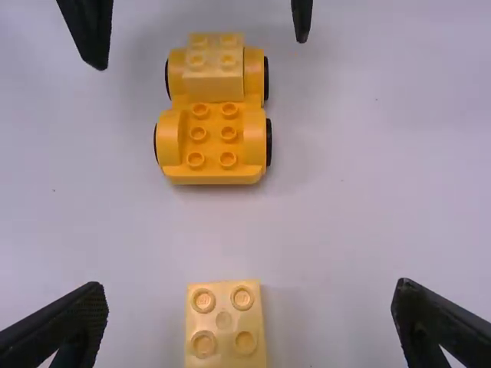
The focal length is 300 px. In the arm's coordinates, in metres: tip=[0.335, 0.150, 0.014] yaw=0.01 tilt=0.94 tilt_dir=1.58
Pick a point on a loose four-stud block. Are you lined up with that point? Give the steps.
Loose four-stud block: at (225, 326)
Spot straight below the gripper: (249, 308)
Error right in the image ≈ -0.010 m
Error up in the image ≈ -0.007 m
Image right, in the arm's axes = (cos(yaw), sin(yaw)) = (cos(0.01), sin(0.01)) = (1.000, 0.010)
Image up, in the arm's axes = (-sin(yaw), cos(yaw)) = (-0.010, 1.000)
Move = error right × image right + error up × image up = -0.010 × (1.000, 0.010) + (-0.007) × (-0.010, 1.000) = (-0.010, -0.007) m
Goal = tip + move = (0.335, 0.150) + (-0.010, -0.007) = (0.325, 0.143) m
Length of the move = √((-0.010)² + (-0.007)²) = 0.012 m
Lined up (within 0.02 m)? 0.012 < 0.02, so yes
